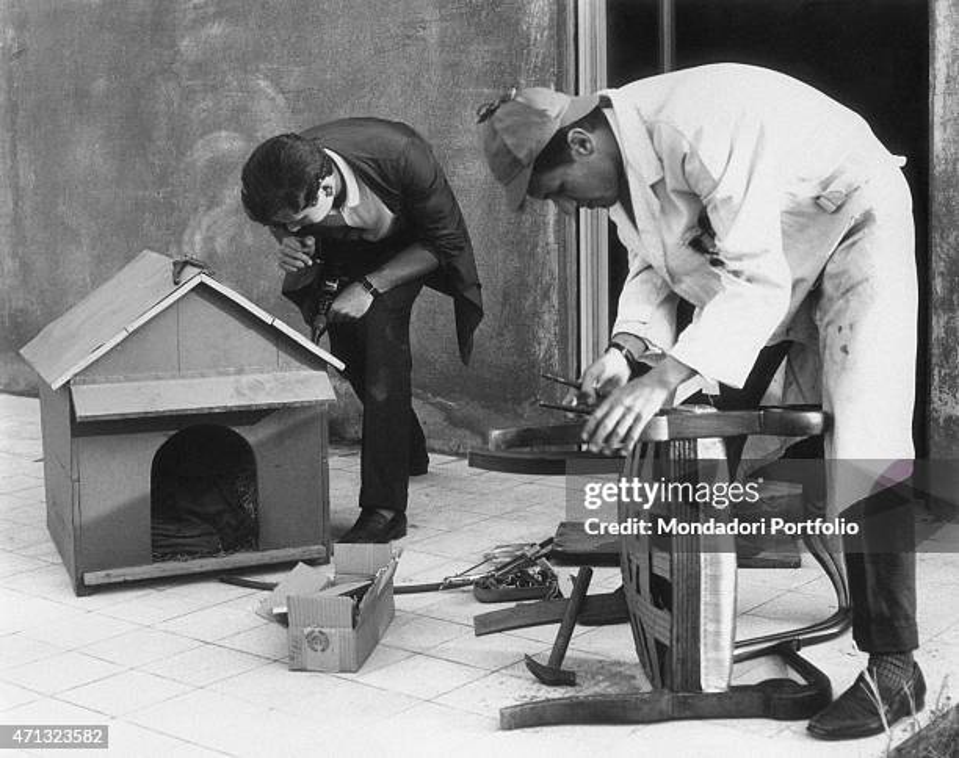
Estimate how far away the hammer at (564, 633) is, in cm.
360.5
